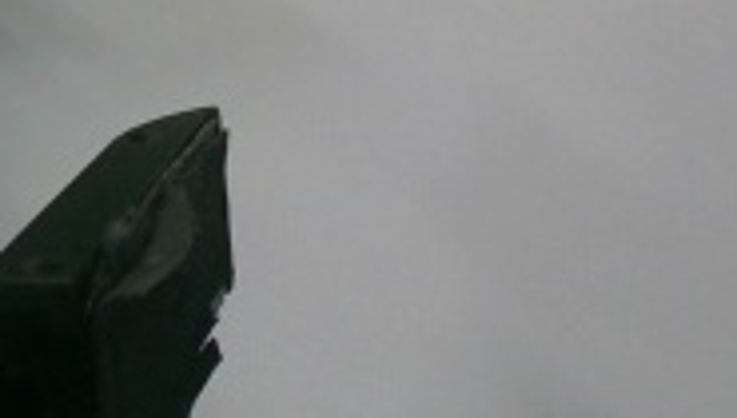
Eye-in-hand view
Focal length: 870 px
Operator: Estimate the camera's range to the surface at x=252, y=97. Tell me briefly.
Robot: 0.266 m or so.
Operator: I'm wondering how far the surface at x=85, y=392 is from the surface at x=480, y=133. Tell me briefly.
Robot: The distance is about 0.172 m.
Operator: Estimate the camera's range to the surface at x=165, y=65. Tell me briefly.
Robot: About 0.285 m.
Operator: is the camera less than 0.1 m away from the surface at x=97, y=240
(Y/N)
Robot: Y
